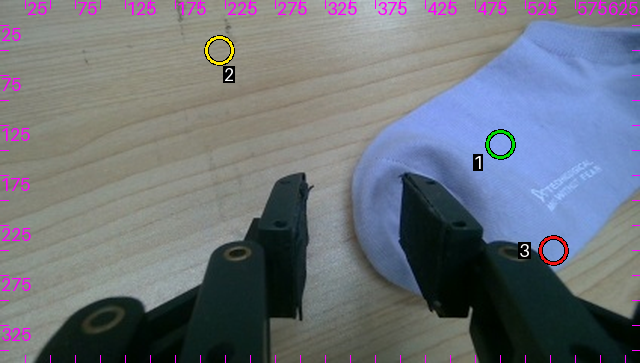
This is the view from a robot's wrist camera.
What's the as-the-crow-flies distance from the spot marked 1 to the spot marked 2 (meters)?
About 0.132 meters.

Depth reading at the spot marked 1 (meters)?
About 0.139 meters.

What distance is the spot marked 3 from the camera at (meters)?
About 0.120 meters.

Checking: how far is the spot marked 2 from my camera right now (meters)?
About 0.152 meters.

